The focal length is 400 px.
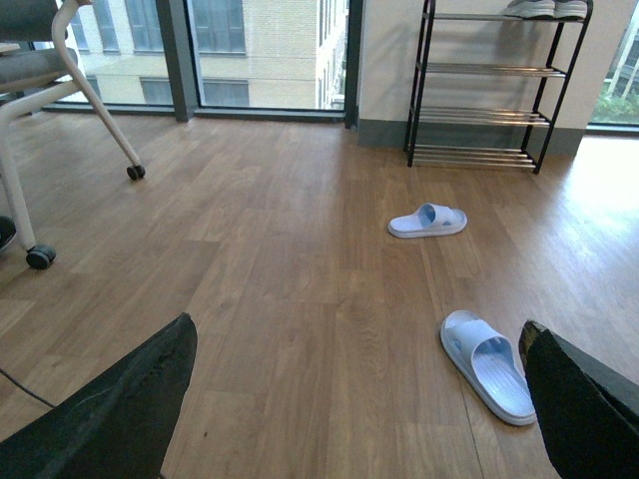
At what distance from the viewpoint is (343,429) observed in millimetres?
616

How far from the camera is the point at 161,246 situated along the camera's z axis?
102.7 cm

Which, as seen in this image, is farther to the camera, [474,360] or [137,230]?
[137,230]

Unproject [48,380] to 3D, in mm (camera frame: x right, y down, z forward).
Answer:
(-466, 234, 679)

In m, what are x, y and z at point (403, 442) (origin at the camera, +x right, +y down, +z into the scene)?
(0.130, 0.302, 0.604)

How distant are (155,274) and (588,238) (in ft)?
3.765

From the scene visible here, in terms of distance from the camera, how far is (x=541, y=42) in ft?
4.451

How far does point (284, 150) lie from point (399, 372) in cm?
112.8

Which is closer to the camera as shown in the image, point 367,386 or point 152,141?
point 367,386

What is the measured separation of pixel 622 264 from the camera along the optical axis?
0.997 meters

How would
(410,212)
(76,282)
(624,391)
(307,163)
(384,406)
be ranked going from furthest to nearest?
(307,163), (410,212), (76,282), (384,406), (624,391)

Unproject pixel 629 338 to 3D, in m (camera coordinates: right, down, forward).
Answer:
(0.621, 0.188, 0.789)

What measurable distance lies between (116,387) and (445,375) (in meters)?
0.720

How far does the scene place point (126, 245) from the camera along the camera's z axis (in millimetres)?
1030

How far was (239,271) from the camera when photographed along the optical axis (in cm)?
93.9

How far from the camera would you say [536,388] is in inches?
3.56

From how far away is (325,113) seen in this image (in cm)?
189.7

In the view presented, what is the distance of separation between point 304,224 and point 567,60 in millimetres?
1150

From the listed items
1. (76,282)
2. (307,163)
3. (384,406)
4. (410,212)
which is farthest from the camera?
(307,163)

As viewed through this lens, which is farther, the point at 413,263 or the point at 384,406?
the point at 413,263

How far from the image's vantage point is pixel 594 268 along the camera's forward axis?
0.979 metres

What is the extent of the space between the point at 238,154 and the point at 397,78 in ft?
2.201

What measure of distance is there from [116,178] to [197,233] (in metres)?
0.512
